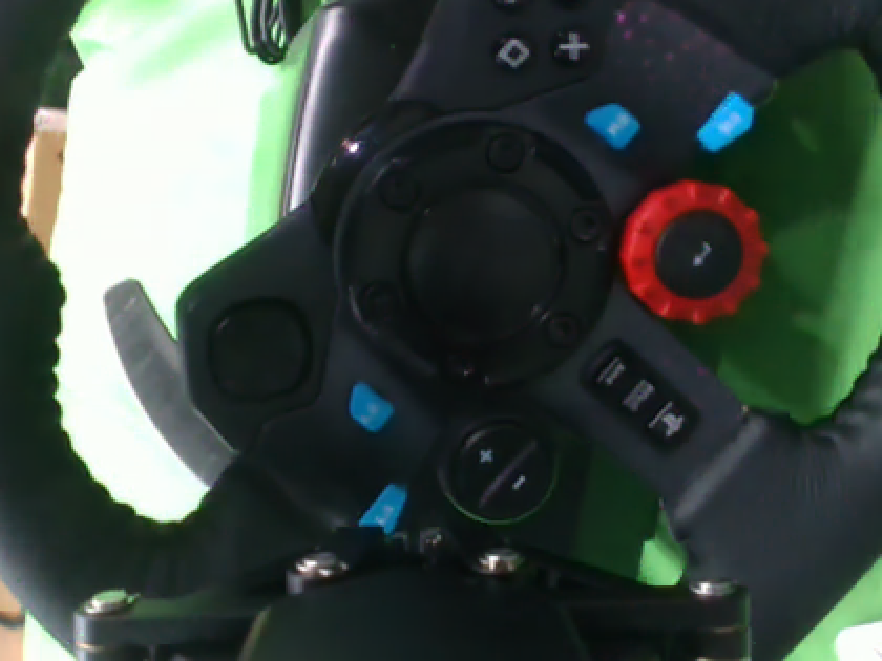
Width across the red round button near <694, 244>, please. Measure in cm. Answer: 3.7cm
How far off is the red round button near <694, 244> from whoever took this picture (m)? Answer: 0.240m
